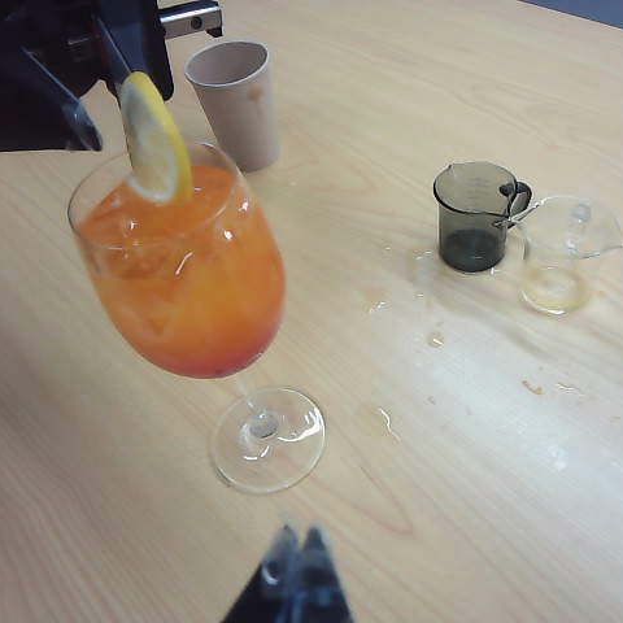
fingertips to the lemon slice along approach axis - 163 mm
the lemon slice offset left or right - 72 mm left
